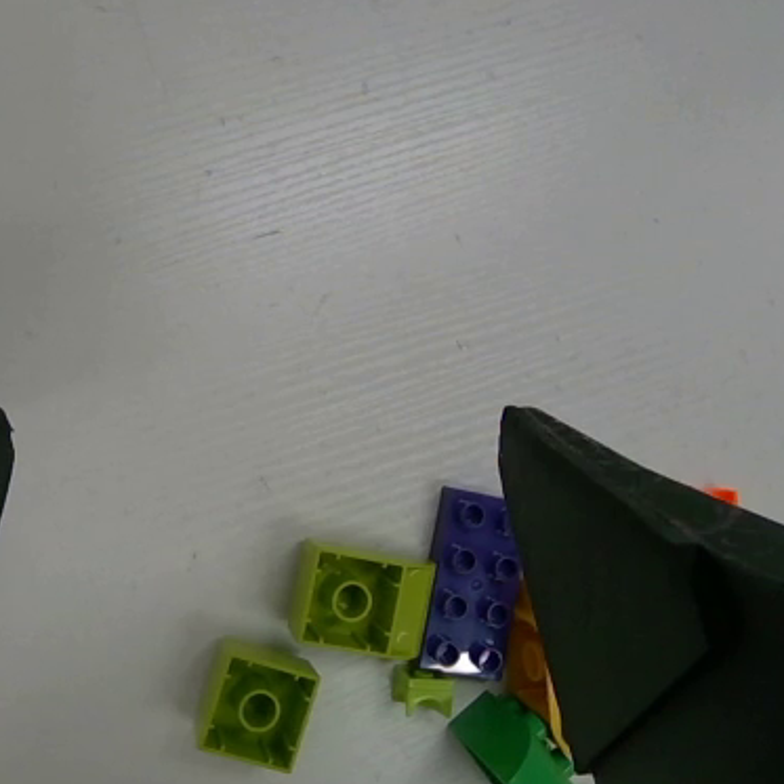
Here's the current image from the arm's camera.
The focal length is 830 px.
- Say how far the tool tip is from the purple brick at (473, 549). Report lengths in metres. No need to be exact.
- 0.17 metres
